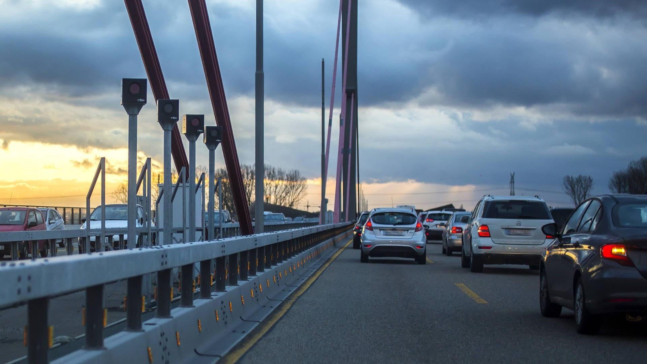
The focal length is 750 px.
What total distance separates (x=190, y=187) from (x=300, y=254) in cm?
466

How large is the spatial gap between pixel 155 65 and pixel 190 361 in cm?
1536

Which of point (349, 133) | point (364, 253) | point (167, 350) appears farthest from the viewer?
point (349, 133)

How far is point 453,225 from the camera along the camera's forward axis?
25.1 m

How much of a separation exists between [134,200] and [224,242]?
5.82ft

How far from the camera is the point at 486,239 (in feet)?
54.2

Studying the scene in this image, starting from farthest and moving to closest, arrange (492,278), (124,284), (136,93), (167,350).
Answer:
(492,278)
(124,284)
(136,93)
(167,350)

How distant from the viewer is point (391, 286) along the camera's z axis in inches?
518

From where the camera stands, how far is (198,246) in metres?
6.68

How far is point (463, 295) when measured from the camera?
11828 millimetres

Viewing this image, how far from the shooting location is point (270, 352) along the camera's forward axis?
6.64 metres

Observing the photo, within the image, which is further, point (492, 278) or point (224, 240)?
point (492, 278)

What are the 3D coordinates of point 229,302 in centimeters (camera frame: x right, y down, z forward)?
(-100, 128, 804)

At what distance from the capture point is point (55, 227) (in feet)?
84.4

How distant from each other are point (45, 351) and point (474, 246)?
545 inches

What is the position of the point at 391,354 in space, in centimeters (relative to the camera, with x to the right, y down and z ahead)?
(60, 152, 665)

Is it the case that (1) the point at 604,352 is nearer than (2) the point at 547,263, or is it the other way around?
(1) the point at 604,352

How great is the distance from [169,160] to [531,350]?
5.86 meters

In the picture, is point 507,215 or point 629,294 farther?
point 507,215

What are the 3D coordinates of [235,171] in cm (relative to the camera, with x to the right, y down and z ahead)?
(-269, -34, 2309)

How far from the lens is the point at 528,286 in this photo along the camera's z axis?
13.5m

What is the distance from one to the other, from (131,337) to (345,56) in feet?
181

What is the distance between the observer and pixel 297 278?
14352 millimetres
